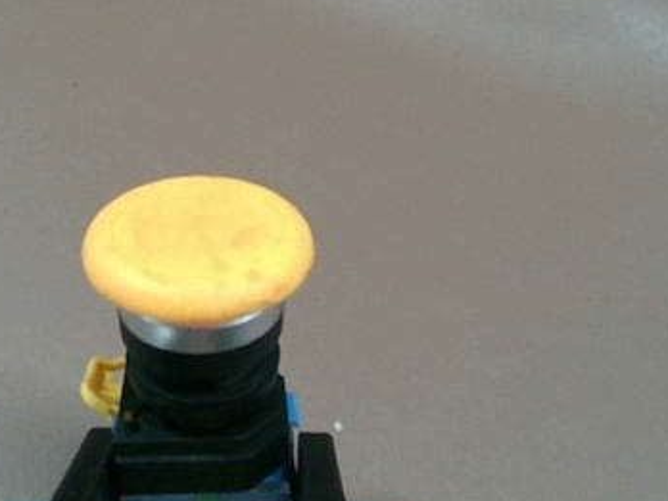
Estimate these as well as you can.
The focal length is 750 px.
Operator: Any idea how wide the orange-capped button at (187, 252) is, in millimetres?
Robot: 38 millimetres
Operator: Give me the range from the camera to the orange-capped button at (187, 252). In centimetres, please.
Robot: 12.0 centimetres
